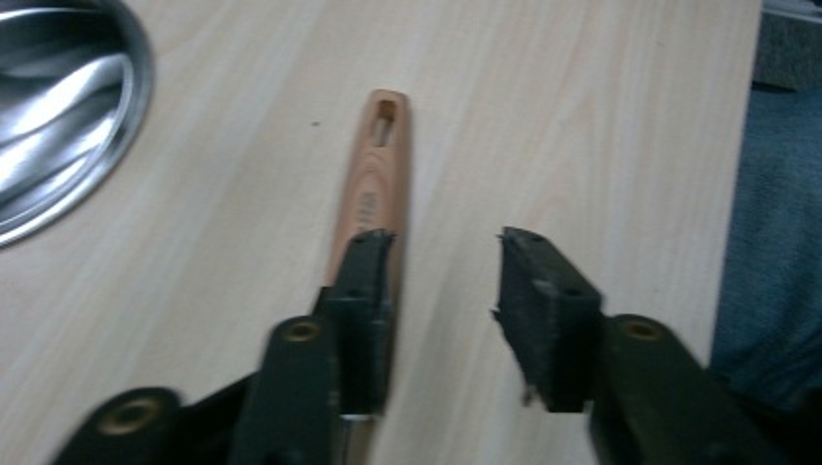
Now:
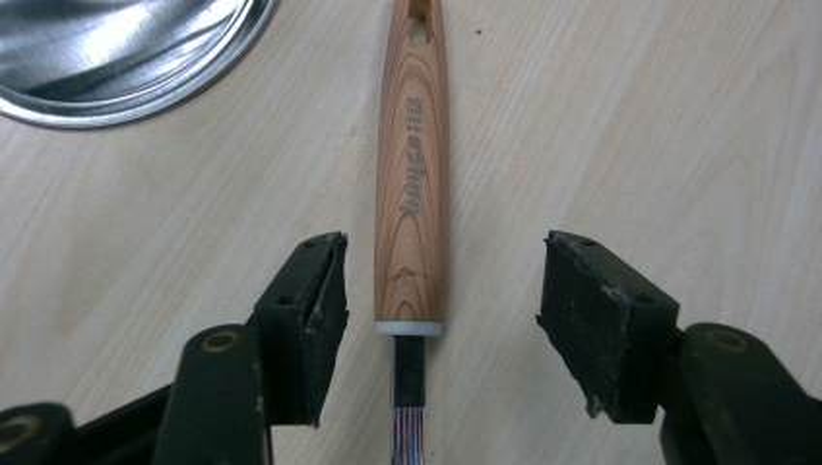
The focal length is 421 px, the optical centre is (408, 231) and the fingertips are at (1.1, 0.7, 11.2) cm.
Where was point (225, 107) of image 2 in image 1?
[93, 223]
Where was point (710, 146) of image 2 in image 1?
[528, 192]
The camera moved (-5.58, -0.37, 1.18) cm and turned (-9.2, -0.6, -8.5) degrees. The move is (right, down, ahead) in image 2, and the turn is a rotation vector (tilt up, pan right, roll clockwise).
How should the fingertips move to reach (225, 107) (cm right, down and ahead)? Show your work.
Same point in image 1: (93, 223)
Lens distortion: small
Without the rotation = (93, 223) rotated by (9.2, 0.6, 8.5) degrees = (102, 108)
Parallax in x = 102 - 225 = -123 px
Pixels from centre = 102 - 408 = -306 px
Depth = (focal length * move right - pixels from centre * move ahead) / parallax = (421 * (-5.58) - (-306) * 1.18) / (-123) = (-2349.18 - (-361.08)) / (-123) = -1988.1 / (-123) = 16.2 cm
Right of the camera = (x - centre x) * depth / focal length = (225 - 408) * 16.2 / 421 = -7.0 cm
Down from the camera = (y - centre y) * depth / focal length = (107 - 231) * 16.2 / 421 = -4.8 cm
Offset = (right, down, depth) - fingertips = (-7.0, -4.8, 16.2) - (1.1, 0.7, 11.2) = (-8.1, -5.5, 5.0) cm
Would closing now pinch that exact spot? no
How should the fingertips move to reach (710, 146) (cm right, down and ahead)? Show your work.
Same point in image 1: (528, 192)
Lens distortion: small
Without the rotation = (528, 192) rotated by (9.2, 0.6, 8.5) degrees = (546, 142)
Parallax in x = 546 - 710 = -164 px
Pixels from centre = 546 - 408 = 138 px
Depth = (focal length * move right - pixels from centre * move ahead) / parallax = (421 * (-5.58) - 138 * 1.18) / (-164) = (-2349.18 - 162.84) / (-164) = -2512.02 / (-164) = 15.3 cm
Right of the camera = (x - centre x) * depth / focal length = (710 - 408) * 15.3 / 421 = 11.0 cm
Down from the camera = (y - centre y) * depth / focal length = (146 - 231) * 15.3 / 421 = -3.1 cm
Offset = (right, down, depth) - fingertips = (11.0, -3.1, 15.3) - (1.1, 0.7, 11.2) = (9.9, -3.8, 4.1) cm
Would closing now pinch that exact spot? no
